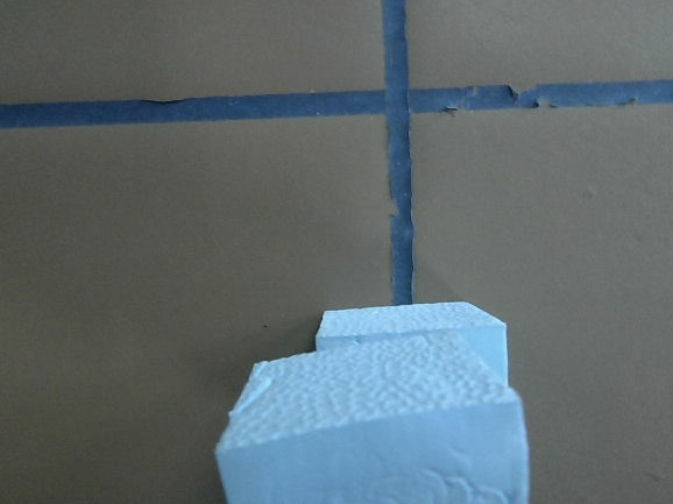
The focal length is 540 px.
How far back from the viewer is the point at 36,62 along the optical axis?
0.739 ft

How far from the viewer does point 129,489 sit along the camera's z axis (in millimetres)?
229

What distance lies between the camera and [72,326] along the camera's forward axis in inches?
8.96

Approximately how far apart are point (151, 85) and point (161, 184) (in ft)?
0.134

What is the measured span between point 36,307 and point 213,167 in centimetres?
9.4

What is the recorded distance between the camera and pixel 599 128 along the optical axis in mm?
227

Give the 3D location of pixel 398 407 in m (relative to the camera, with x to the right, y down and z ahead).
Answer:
(0.013, 0.032, 0.110)

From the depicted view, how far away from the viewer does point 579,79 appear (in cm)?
22.6

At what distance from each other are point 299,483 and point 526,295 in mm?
153

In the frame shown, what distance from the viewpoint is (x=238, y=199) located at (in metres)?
0.227

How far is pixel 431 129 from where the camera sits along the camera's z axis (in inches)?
8.91

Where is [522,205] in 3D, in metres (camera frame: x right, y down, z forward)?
(0.078, -0.020, 0.227)

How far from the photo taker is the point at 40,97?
8.88 inches

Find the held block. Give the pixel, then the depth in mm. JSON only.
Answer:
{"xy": [380, 441], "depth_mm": 107}

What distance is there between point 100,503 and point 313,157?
6.76 inches
